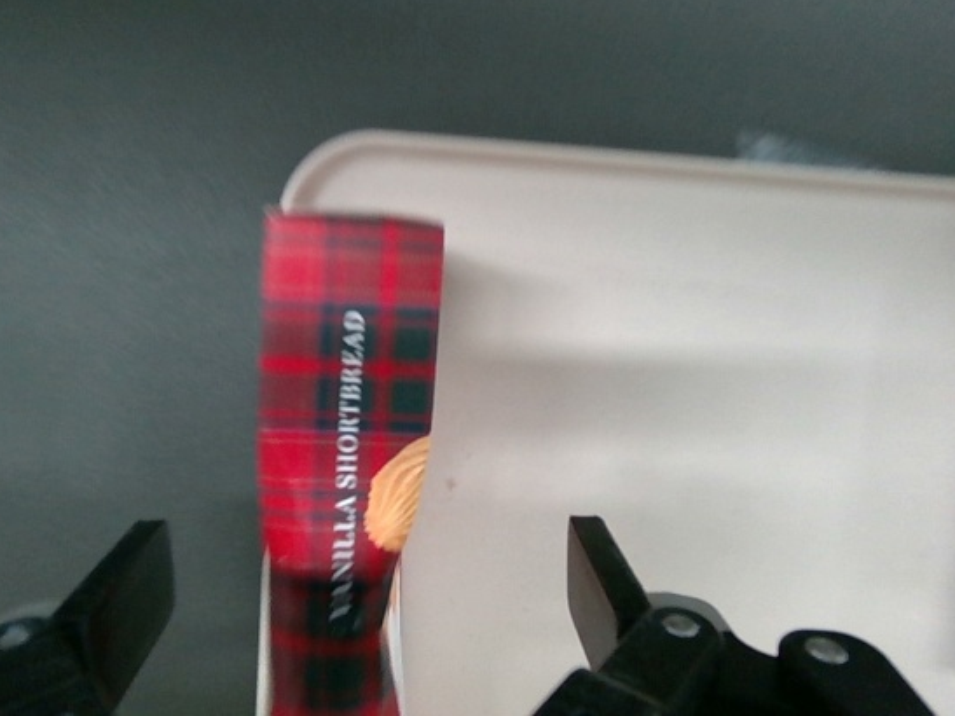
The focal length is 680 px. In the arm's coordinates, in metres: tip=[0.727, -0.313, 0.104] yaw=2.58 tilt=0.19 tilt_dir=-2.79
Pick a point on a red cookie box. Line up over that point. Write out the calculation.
Red cookie box: at (346, 437)
Going straight down, the gripper lands at: (365, 522)
Error right in the picture: about -0.004 m
Error up in the picture: about 0.022 m
Picture right, in the arm's axes = (cos(yaw), sin(yaw)) = (cos(2.58), sin(2.58)) = (-0.846, 0.533)
Picture up, in the arm's axes = (-sin(yaw), cos(yaw)) = (-0.533, -0.846)
Move = error right * picture right + error up * picture up = -0.004 * (-0.846, 0.533) + 0.022 * (-0.533, -0.846) = (-0.008, -0.021) m
Target = tip + move = (0.727, -0.313) + (-0.008, -0.021) = (0.719, -0.334) m
Distance to move = sqrt((-0.008)^2 + (-0.021)^2) = 0.022 m
Lined up before the move (within 0.02 m)? 0.022 >= 0.02, so no
